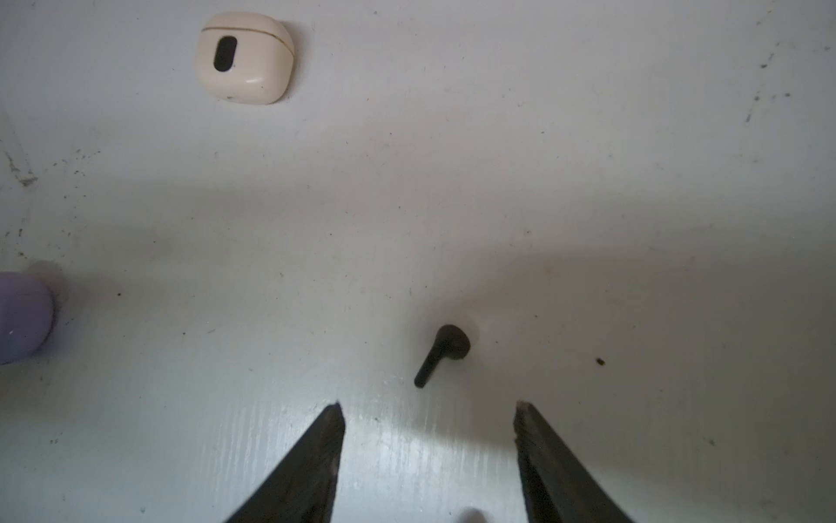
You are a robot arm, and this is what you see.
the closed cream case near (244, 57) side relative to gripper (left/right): left
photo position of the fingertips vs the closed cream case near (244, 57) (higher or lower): lower
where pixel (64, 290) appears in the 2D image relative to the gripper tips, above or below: above
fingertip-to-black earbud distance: 0.043 m
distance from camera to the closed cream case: 0.154 m
